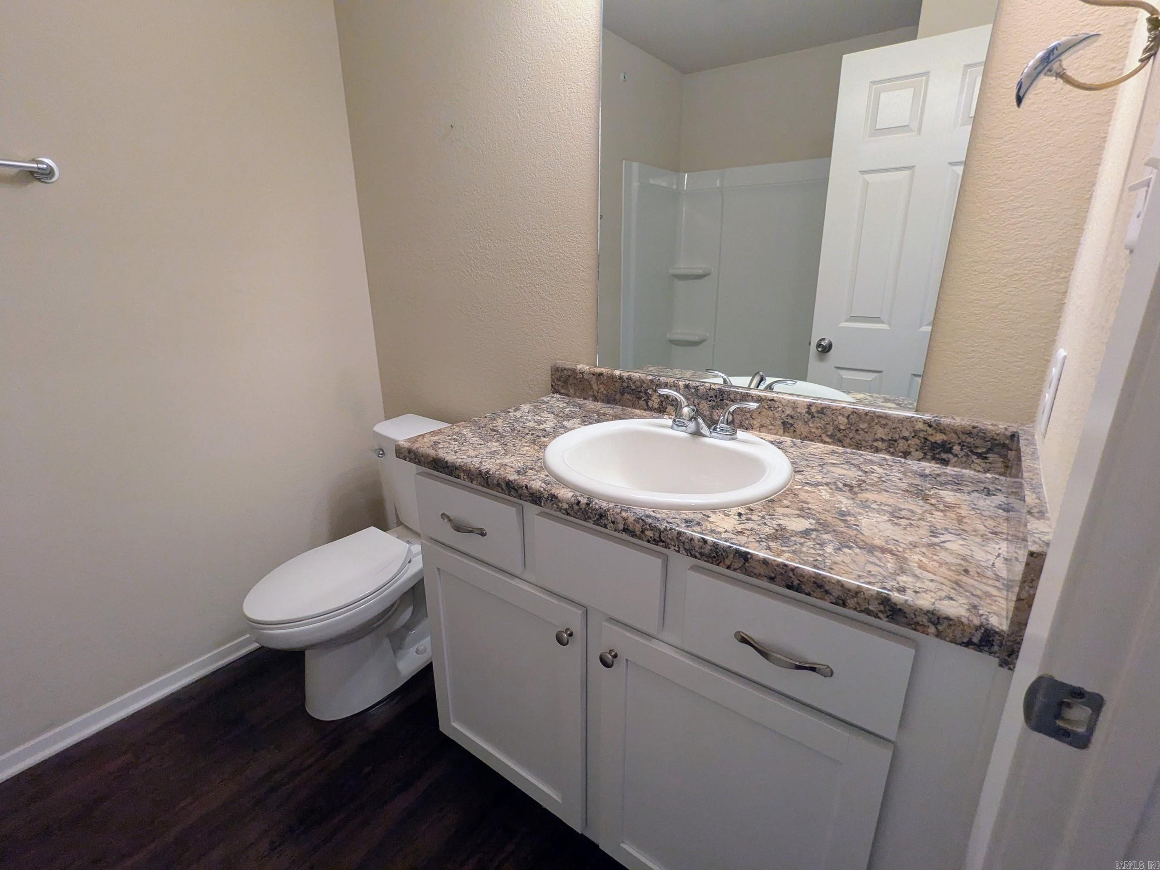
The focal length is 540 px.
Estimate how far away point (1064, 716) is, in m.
0.448
